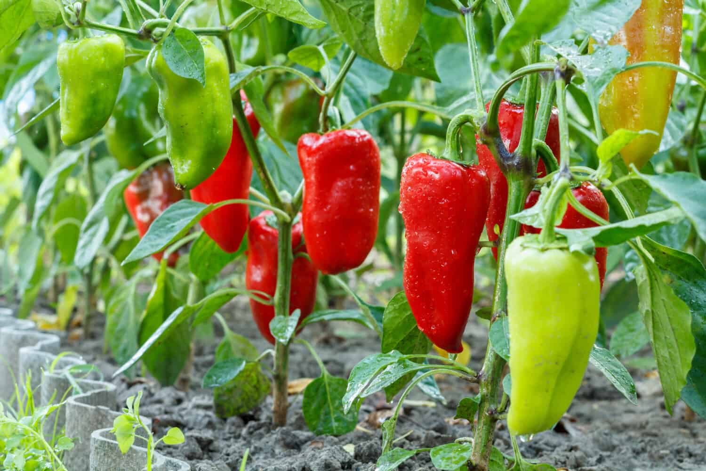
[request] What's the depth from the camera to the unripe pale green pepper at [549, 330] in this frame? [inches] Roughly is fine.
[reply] About 25in
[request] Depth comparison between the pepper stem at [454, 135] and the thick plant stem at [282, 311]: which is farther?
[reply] The thick plant stem
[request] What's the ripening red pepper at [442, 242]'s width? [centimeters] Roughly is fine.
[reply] About 5cm
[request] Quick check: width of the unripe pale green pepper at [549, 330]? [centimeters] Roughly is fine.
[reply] About 5cm
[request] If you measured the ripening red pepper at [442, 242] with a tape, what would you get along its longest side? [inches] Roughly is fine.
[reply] About 5in
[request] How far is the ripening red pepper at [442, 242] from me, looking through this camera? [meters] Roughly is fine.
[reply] About 0.80m
